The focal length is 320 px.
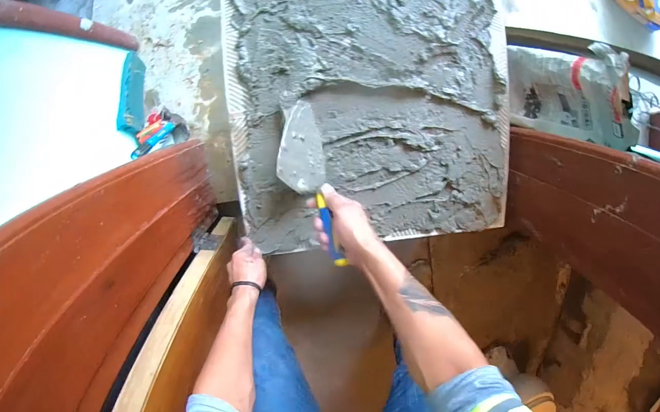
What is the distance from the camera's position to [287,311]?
133.6cm

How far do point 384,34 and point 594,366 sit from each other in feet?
5.146

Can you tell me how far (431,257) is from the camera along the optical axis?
1.099 m

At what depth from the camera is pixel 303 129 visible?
57.2 cm

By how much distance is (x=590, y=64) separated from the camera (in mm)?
417

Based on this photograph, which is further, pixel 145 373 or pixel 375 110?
pixel 375 110

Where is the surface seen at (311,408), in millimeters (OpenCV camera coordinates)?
(-42, 385, 516)

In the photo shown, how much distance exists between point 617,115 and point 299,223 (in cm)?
68.8

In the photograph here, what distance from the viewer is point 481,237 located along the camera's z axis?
102.7 cm

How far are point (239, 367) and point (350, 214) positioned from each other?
0.275 m

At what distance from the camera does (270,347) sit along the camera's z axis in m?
0.576

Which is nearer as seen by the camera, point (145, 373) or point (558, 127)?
point (145, 373)

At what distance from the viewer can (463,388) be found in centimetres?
27.7

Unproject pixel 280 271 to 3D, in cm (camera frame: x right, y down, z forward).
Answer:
(-21.9, 28.3, 135.9)

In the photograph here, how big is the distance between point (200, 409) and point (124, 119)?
72.3cm

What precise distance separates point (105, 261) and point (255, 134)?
355 mm

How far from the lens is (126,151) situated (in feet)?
2.232

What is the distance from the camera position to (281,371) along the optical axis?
1.775 ft

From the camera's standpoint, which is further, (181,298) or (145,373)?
(181,298)

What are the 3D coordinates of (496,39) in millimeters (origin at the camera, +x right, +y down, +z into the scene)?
(347, -373, 547)

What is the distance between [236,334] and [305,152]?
1.096ft
